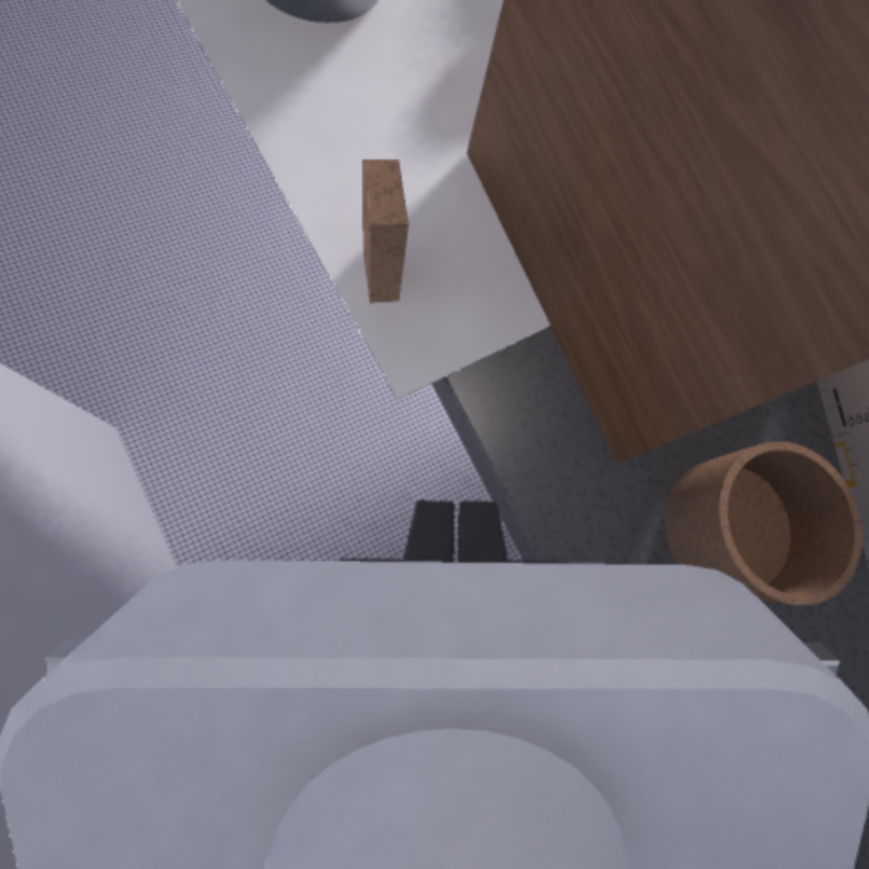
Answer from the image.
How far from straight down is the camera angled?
15°

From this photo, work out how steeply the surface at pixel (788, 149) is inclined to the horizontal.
90°

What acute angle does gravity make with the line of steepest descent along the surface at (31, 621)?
0°

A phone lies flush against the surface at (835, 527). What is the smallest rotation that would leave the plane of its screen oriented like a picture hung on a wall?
0°

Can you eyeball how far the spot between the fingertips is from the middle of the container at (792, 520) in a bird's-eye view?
156 millimeters

